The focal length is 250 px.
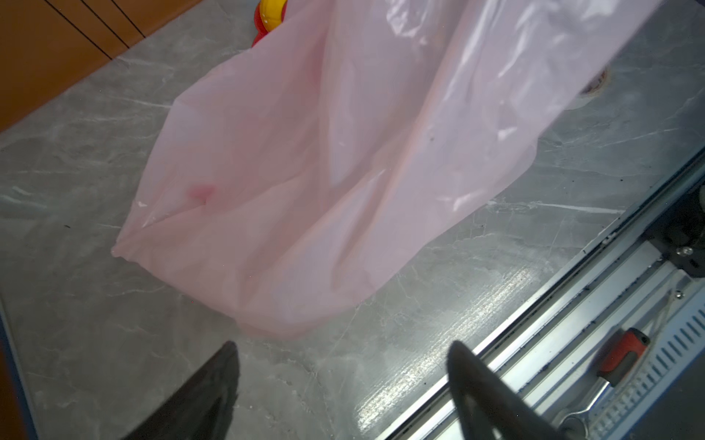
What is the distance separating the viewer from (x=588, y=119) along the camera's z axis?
0.358 m

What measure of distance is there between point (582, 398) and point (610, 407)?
3.0cm

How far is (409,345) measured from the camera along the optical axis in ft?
1.015

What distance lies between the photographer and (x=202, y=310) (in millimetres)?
337

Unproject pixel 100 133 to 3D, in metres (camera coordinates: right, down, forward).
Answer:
(-0.408, -0.130, 0.414)

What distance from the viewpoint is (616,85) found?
1.206 feet

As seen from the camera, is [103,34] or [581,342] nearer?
[581,342]

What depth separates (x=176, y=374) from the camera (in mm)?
321

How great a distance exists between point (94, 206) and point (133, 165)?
0.081 metres

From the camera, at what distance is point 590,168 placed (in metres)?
0.343

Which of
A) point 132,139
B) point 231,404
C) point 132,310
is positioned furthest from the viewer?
point 132,139

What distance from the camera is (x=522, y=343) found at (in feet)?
0.997

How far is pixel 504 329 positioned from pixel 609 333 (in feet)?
0.405

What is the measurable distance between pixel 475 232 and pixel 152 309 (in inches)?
17.93

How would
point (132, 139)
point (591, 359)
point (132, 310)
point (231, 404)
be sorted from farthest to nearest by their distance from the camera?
point (132, 139), point (132, 310), point (591, 359), point (231, 404)

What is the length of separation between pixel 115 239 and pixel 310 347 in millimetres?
327

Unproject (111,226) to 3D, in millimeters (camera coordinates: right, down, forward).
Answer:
(-354, 15, 375)

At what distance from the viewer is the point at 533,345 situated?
0.994 ft

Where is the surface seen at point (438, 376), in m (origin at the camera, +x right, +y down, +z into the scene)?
(0.115, 0.183, 0.301)

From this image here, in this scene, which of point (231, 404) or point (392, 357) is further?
point (392, 357)

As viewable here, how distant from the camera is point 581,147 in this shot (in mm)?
350

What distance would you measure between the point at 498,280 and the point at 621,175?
223 millimetres

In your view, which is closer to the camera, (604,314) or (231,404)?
(231,404)
